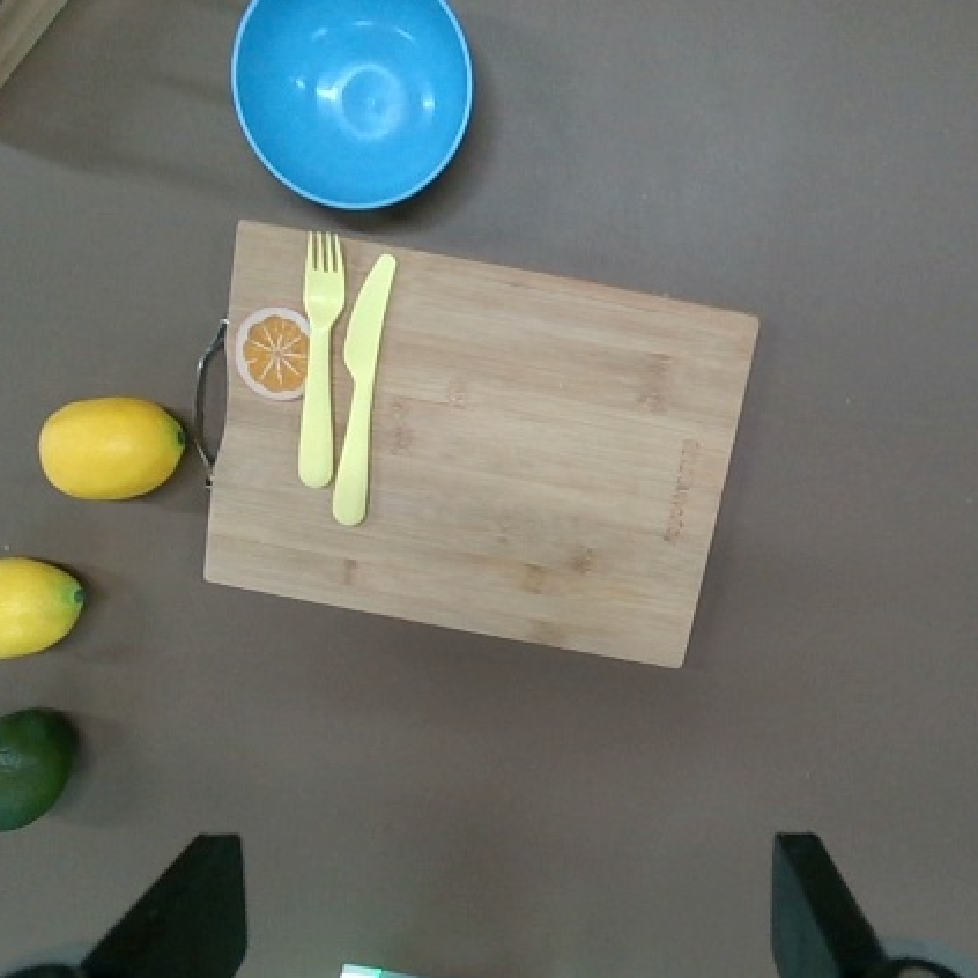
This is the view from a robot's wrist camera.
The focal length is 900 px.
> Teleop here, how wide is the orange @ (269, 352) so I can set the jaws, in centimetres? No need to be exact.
around 5 cm
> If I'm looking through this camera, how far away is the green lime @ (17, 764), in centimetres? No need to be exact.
around 59 cm
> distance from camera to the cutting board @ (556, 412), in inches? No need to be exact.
around 23 in
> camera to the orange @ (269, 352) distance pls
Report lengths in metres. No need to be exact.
around 0.56 m
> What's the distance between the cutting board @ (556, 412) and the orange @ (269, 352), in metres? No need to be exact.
around 0.18 m
